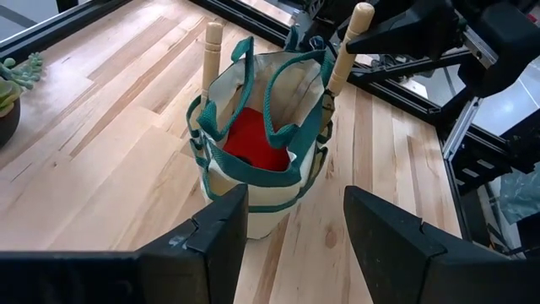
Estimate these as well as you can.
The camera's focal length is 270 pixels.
Give the straight-line distance between the wooden handle at pixel (355, 29) and the tool tip. (Unit: millimetres)
=> 196 mm
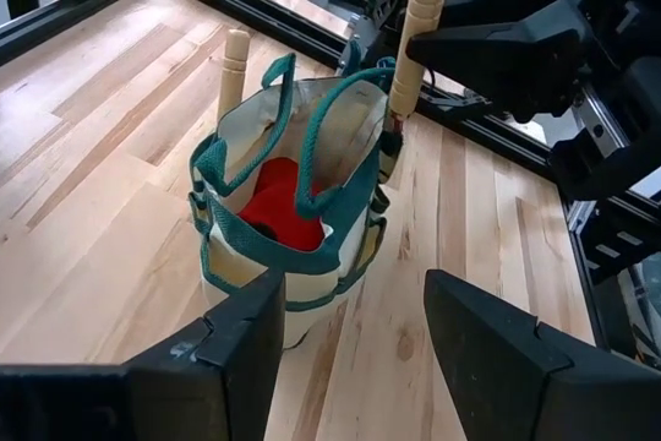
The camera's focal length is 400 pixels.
Give the straight-line distance between the pale wooden handle at pixel (416, 23) and the tool tip. (Unit: millimetres)
=> 156 mm
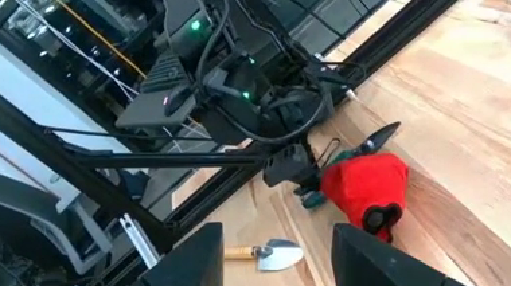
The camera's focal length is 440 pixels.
Give the straight-line distance between the red glove and the tool tip. (Unit: millimetres)
=> 367 mm
